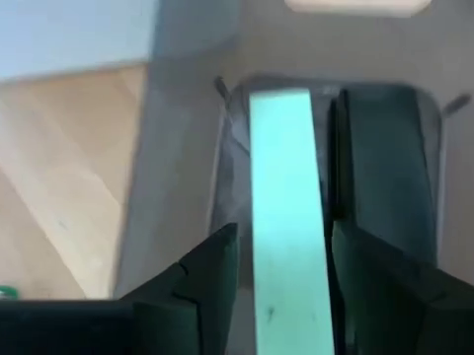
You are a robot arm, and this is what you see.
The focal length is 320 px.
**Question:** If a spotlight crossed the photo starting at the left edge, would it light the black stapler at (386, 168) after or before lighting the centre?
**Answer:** After.

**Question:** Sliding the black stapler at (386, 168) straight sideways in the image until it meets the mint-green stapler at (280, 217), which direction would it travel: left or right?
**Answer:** Left.

